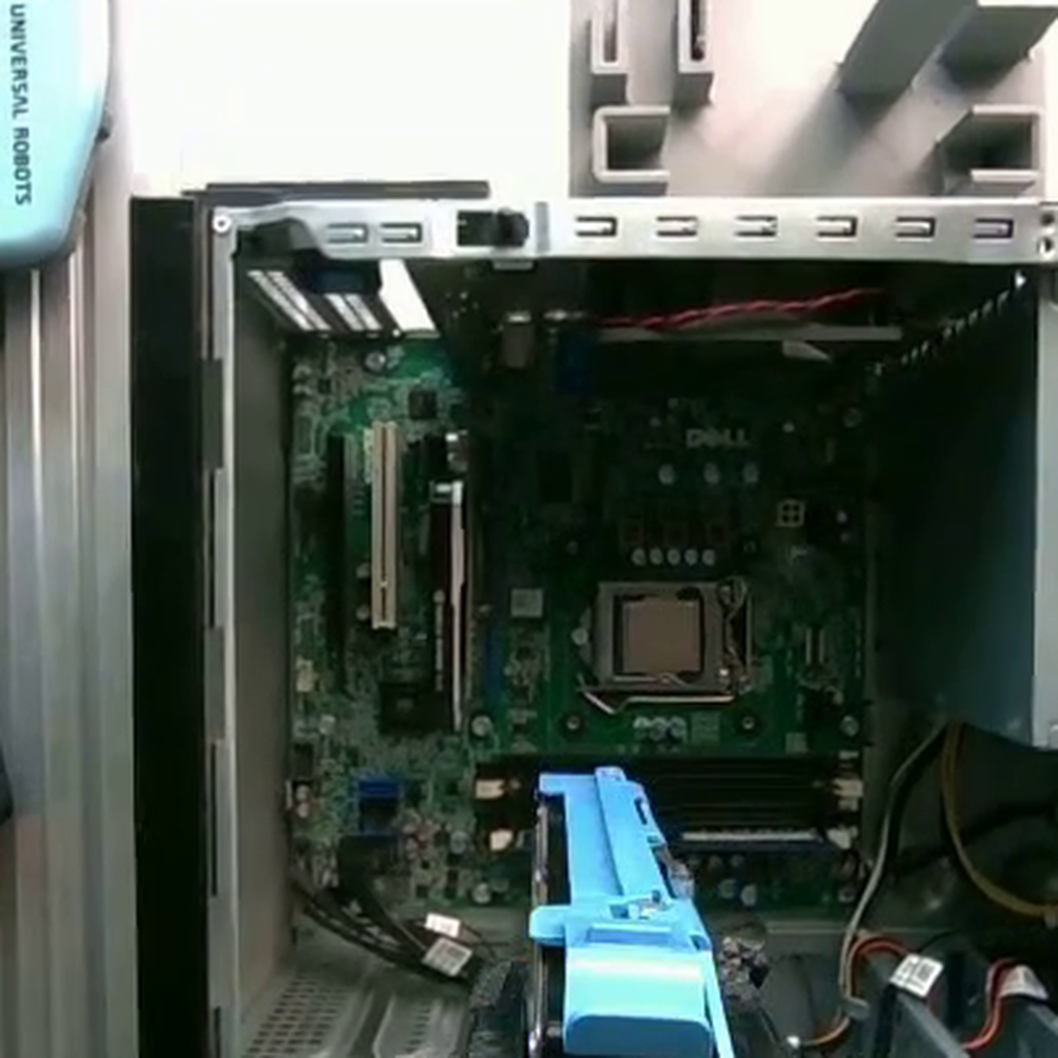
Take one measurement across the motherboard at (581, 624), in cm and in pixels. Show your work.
Real size ≈ 24.4 cm
Endpoints: (294, 624), (865, 624)
Size in pixels = 865 - 294 = 571 px
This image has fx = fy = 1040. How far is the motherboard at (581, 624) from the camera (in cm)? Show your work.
Distance from the camera = focal length * real size / size in pixels = 1040 * 24.4 / 571 = 44.4 cm
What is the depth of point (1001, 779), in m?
0.455
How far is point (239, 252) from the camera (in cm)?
29.2
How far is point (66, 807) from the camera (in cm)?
46.0
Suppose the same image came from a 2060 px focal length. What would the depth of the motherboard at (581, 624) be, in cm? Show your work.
Distance from the camera = focal length * real size / size in pixels = 2060 * 24.4 / 571 = 88.0 cm
